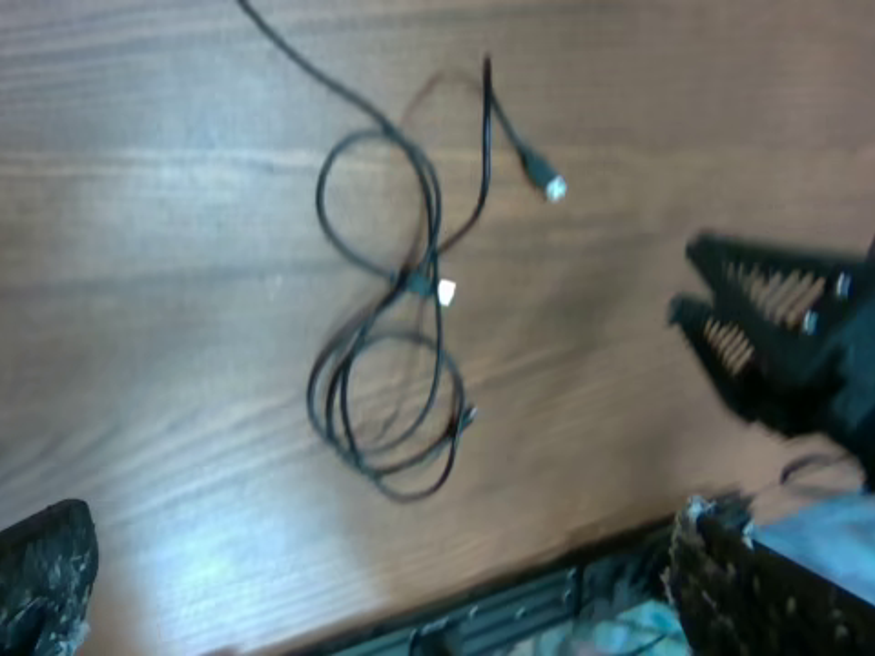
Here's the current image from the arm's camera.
[INFO] left or right the plug @ [545, 179]: right
[INFO] axial distance tip to the plug @ [545, 179] (centimetres): 40.7
